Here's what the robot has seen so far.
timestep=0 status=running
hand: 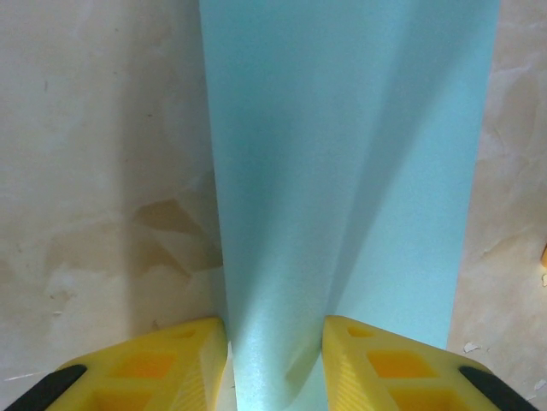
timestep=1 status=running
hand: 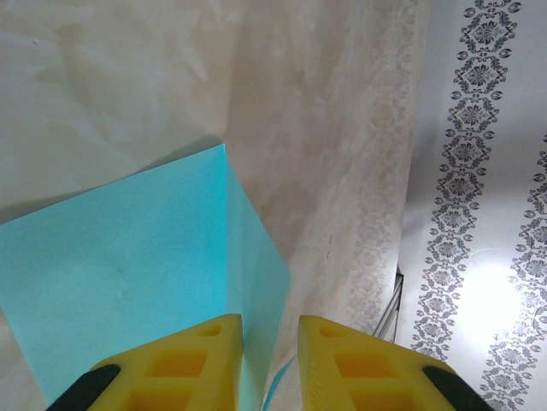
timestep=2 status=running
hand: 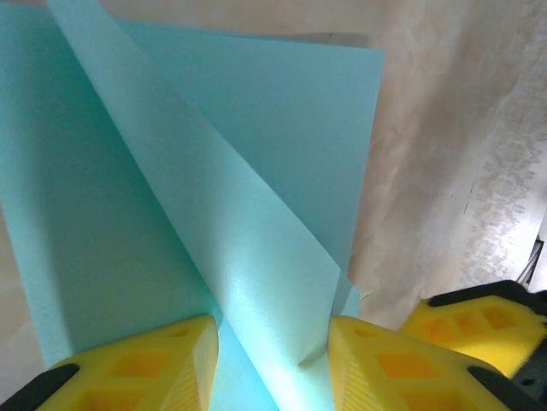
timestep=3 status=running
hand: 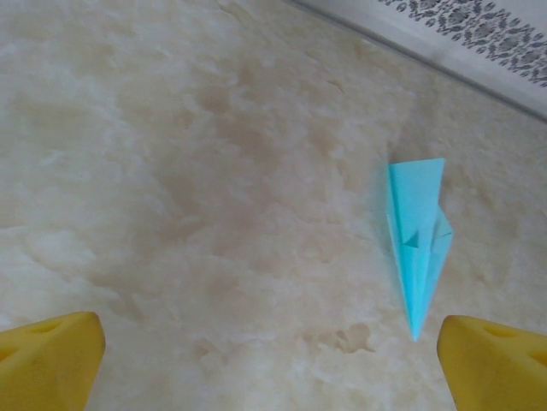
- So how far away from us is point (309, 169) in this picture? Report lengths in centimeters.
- 37.1cm.
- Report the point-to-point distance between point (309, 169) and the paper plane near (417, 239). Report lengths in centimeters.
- 13.7cm.
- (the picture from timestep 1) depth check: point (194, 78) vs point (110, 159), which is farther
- Point (194, 78).
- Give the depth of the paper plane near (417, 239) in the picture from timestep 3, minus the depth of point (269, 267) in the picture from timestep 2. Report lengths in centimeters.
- 27.7cm.
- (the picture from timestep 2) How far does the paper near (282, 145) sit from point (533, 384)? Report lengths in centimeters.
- 14.8cm.
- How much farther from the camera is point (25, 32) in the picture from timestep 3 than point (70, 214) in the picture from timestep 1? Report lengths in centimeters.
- 19.3cm.
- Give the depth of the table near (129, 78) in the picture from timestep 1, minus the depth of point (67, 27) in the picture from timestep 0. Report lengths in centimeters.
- 4.8cm.
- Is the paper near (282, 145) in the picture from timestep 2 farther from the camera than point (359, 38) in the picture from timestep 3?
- No.
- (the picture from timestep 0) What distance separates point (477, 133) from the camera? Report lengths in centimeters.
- 10.8cm.
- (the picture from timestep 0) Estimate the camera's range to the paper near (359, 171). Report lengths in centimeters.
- 9.2cm.
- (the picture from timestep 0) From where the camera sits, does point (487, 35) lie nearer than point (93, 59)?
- No.
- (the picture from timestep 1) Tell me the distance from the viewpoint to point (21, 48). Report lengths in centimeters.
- 8.3cm.
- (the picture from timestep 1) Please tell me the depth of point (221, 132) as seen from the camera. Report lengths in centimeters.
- 15.1cm.
